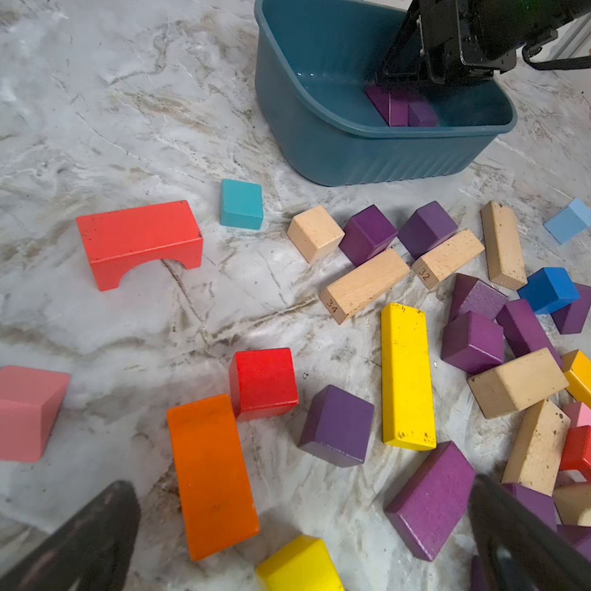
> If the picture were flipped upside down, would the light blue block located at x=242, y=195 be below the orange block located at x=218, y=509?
yes
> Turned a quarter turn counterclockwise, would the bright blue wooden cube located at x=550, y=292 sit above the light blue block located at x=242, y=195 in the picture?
yes
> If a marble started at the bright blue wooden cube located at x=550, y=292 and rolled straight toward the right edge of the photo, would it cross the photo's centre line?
no
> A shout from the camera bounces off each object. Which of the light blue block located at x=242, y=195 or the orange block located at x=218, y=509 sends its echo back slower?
the light blue block
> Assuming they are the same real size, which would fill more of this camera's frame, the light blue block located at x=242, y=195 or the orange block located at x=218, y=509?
the orange block
